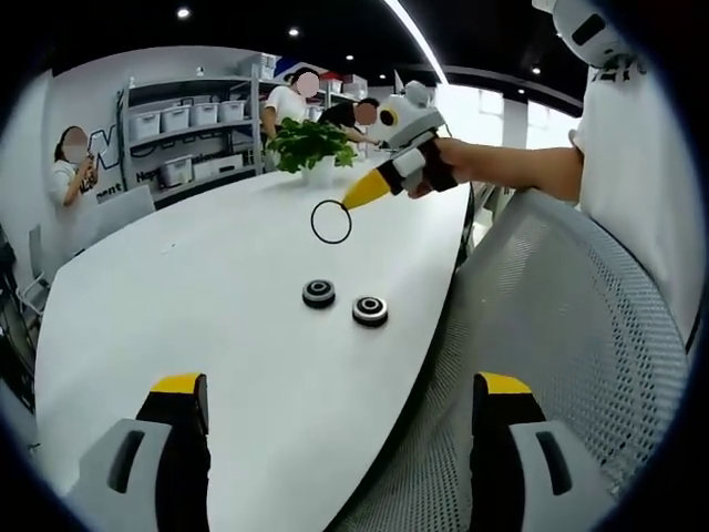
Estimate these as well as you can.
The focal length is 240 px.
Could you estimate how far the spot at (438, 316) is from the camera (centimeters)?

about 28.2 cm

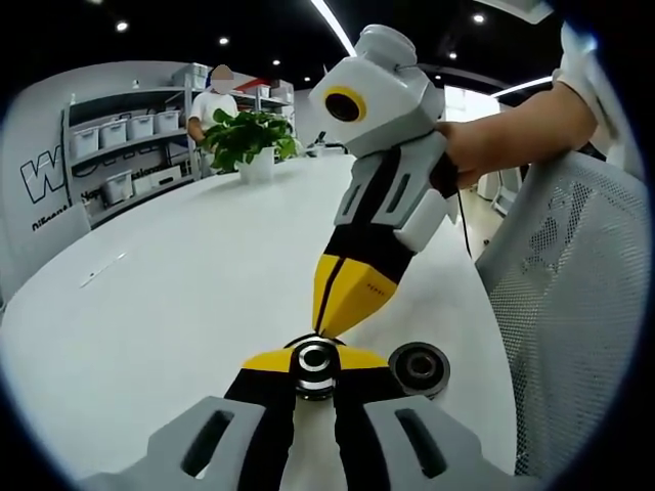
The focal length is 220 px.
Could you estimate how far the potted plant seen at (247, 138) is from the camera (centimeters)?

about 63.3 cm

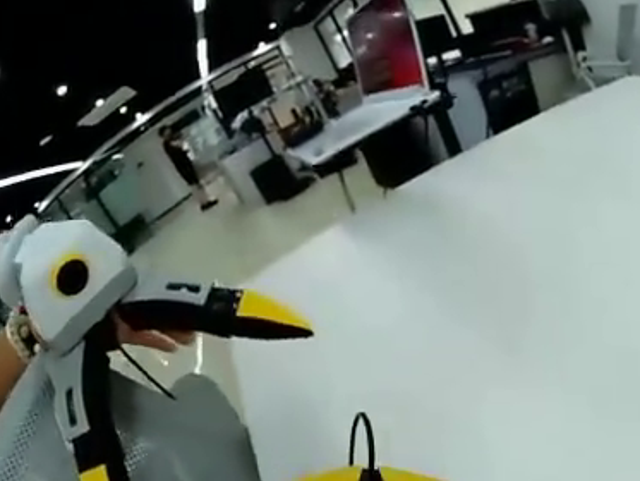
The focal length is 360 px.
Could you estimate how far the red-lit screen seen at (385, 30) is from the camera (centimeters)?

about 59.1 cm

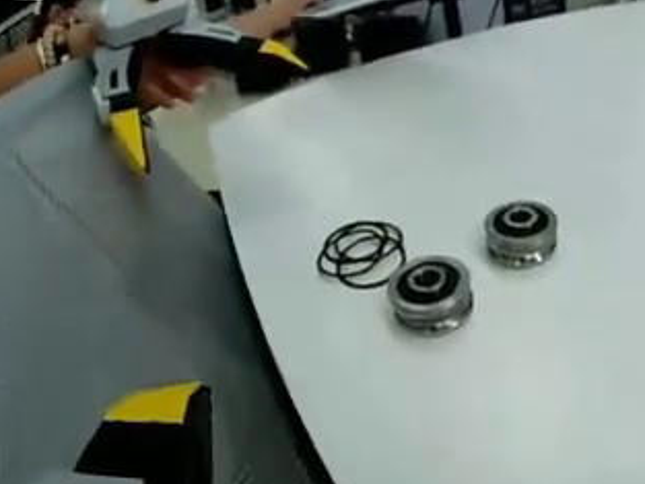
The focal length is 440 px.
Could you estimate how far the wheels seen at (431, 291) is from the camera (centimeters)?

about 20.1 cm

